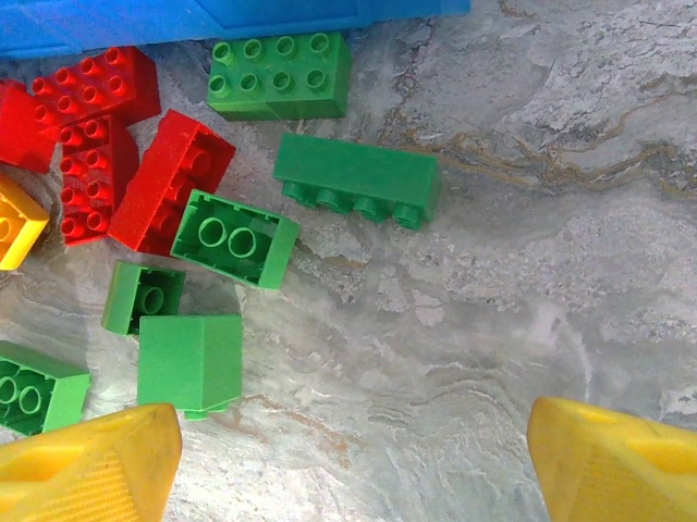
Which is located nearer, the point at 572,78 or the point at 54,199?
the point at 572,78

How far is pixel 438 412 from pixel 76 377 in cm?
17.5

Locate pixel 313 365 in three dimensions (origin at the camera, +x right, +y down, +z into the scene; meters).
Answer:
(-0.017, 0.047, 0.191)

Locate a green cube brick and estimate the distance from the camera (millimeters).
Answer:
(191, 362), 172 millimeters

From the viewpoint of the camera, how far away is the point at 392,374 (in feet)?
0.595

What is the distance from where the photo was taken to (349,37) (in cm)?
20.4

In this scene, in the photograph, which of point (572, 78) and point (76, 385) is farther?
point (76, 385)

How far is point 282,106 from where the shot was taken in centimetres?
19.4

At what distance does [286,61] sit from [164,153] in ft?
0.223

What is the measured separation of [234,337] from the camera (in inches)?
7.63

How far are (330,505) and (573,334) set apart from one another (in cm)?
12.4

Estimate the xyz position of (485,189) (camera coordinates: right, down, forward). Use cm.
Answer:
(5.7, -3.0, 18.0)

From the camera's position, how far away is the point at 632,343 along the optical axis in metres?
0.159

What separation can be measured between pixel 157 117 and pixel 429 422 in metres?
0.206

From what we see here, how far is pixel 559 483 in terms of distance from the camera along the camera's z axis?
82 millimetres

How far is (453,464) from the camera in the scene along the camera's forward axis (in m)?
0.171

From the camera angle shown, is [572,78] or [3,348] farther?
[3,348]

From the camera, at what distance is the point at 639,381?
0.515 ft
